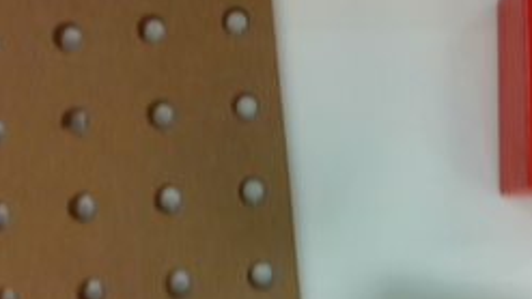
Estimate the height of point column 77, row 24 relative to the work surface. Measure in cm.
It's 0.0 centimeters up.

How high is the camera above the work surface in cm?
The camera is at 20.1 centimeters.

